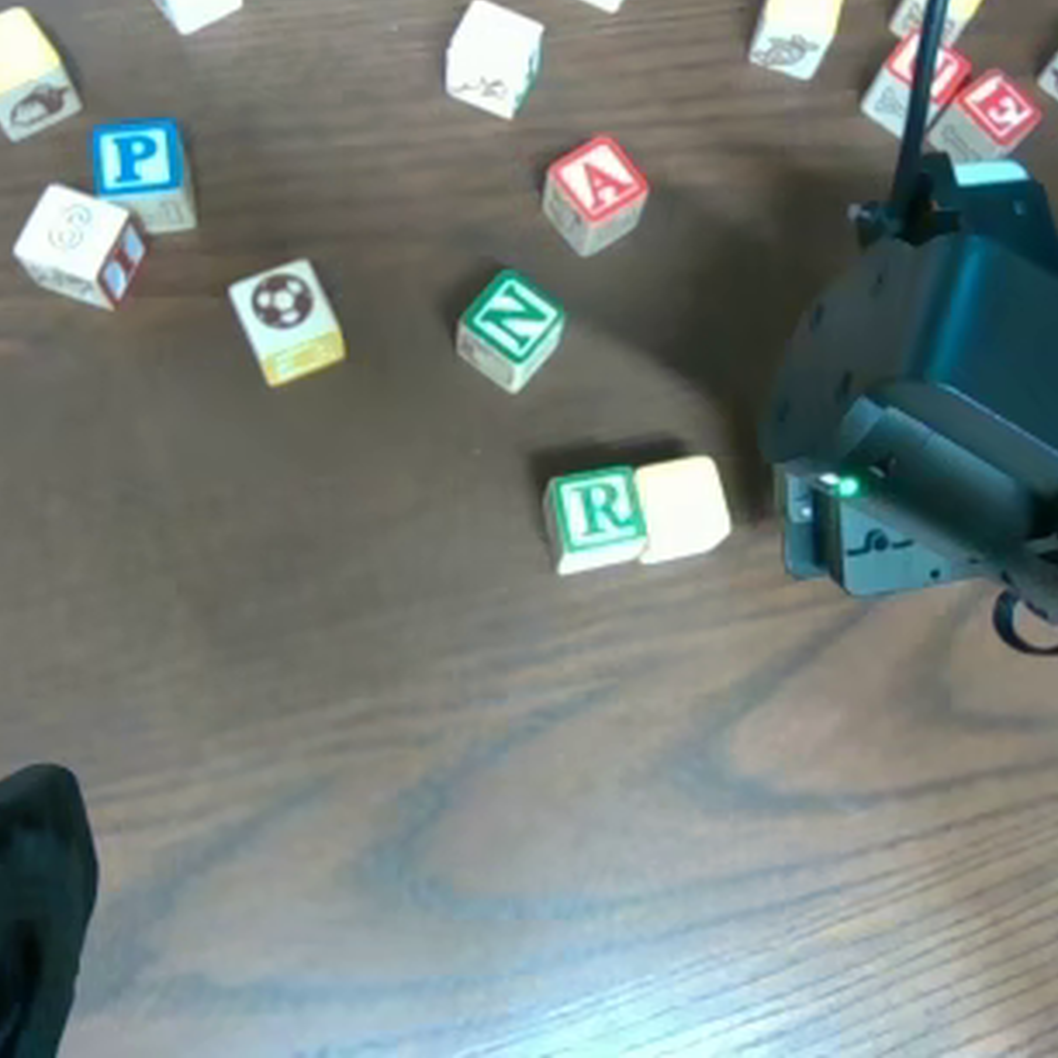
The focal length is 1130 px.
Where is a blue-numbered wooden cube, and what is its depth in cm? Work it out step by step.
Location: (140, 153)
Edges: (137, 123), (147, 226)
Apparent span = √((147 - 137)² + (226 - 123)²) = 103 px
Real span ≈ 3.7 cm
Distance = focal length × real span / apparent span = 1130 × 3.7 / 103 = 40.6 cm
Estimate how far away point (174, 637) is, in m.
0.386
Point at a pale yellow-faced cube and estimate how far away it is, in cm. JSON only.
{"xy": [800, 19], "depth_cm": 47.2}
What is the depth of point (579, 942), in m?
0.380
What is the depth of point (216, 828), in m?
0.371
